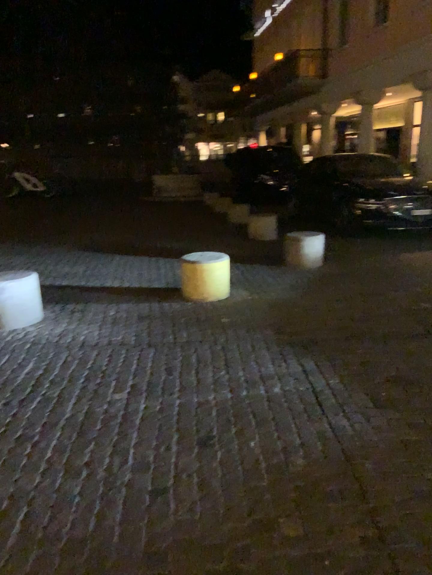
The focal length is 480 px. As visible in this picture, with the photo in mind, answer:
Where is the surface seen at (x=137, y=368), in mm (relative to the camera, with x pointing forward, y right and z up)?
(3303, -538, -604)

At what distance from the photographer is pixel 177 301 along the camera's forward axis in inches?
190

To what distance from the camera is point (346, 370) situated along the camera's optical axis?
10.5 ft

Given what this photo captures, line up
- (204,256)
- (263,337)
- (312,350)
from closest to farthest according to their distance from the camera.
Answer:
(312,350) → (263,337) → (204,256)

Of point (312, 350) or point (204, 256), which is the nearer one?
point (312, 350)

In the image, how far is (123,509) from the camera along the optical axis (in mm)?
1958

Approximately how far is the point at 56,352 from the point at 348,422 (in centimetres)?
219

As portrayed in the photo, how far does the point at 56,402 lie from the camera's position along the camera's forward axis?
9.31 ft

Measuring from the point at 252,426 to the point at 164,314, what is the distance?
2075 millimetres

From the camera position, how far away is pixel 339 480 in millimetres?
2111

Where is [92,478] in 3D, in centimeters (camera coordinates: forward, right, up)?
(215, -55, -89)

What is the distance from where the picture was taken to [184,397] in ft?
9.47

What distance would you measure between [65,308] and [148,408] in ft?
7.41

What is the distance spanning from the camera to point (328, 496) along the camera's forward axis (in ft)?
6.63

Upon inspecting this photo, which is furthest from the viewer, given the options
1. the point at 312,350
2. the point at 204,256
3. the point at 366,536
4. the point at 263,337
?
the point at 204,256

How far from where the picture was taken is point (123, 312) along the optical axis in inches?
178

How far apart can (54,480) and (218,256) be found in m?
3.16

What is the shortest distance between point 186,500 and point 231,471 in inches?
10.6

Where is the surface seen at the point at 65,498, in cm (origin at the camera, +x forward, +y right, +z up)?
(203, -64, -93)

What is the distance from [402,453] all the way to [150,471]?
1.20 metres

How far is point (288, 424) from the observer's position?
256cm
